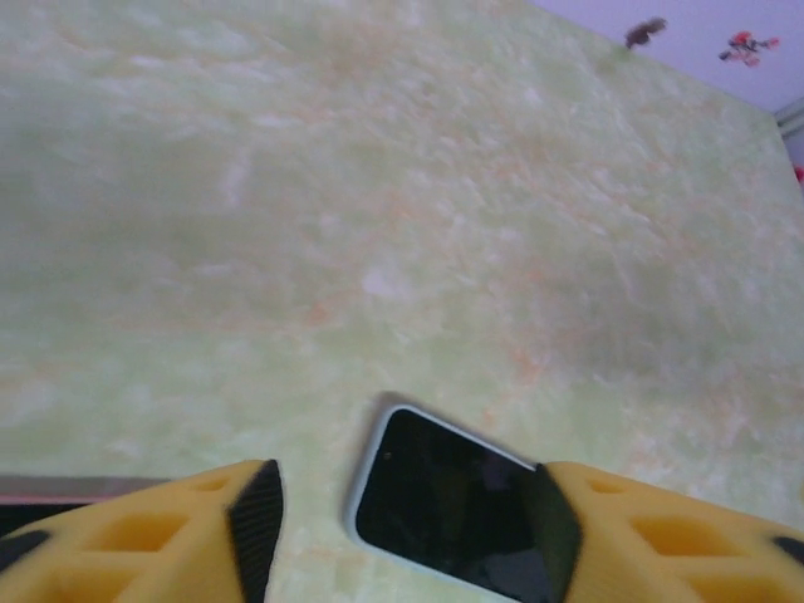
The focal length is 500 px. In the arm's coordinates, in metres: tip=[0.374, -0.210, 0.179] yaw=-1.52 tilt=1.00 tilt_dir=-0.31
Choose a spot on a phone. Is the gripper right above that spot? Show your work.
Phone: at (436, 496)
Going straight down, the gripper lands at: (239, 483)
Gap right in the image ~ 0.101 m
Gap up in the image ~ -0.003 m
Image right, in the arm's axes = (cos(yaw), sin(yaw)) = (cos(-1.52), sin(-1.52)) = (0.051, -0.999)
Image up, in the arm's axes = (-sin(yaw), cos(yaw)) = (0.999, 0.051)
Move = gap right * image right + gap up * image up = 0.101 * (0.051, -0.999) + (-0.003) * (0.999, 0.051) = (0.002, -0.101) m
New position = tip + move = (0.374, -0.210) + (0.002, -0.101) = (0.376, -0.311) m
Length of the move = sqrt(0.002**2 + (-0.101)**2) = 0.101 m
Lined up (within 0.02 m)? 0.101 >= 0.02, so no
